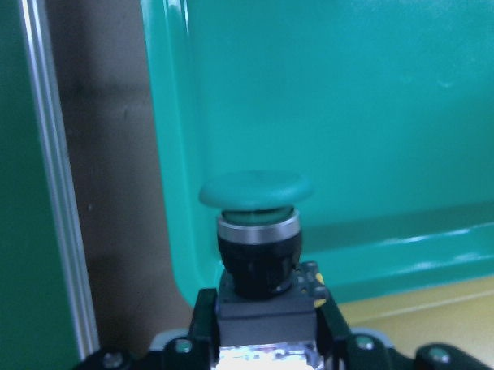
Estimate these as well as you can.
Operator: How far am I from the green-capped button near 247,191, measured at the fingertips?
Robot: 2.4 in
